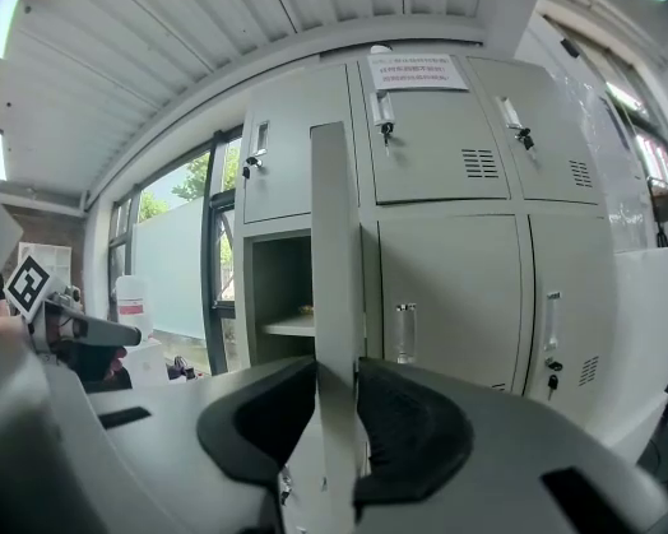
The z-distance from the camera to the shelf at <288, 324> is 0.445 m.
The door at <334, 251> is at a depth of 0.100 m.
Of the spot at pixel <217, 360> and the spot at pixel <407, 145>, the more remote from the camera is the spot at pixel <217, 360>.
The camera sees the spot at pixel <366, 100> at a depth of 0.340 m.
Comparing the spot at pixel <171, 362> and the spot at pixel <343, 221>, the smaller distance from the camera belongs to the spot at pixel <343, 221>.
Looking through the camera, the spot at pixel <360, 209> is about 0.345 m away.
In the real scene, the spot at pixel <171, 362> and the door at <334, 251> are separated by 2.441 m, point to point.
The spot at pixel <511, 320> appears at a camera distance of 0.266 m.
